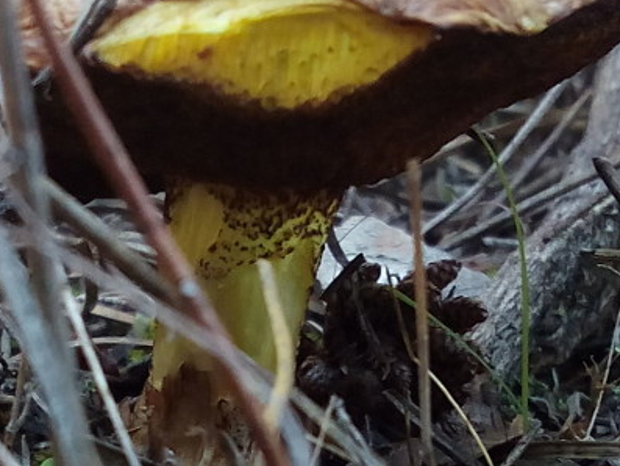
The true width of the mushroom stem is 2.0 centimetres.
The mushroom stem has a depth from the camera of 19.5 centimetres.
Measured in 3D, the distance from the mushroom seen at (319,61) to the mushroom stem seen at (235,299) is 4.3 centimetres.
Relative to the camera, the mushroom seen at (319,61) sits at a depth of 16.4 centimetres.
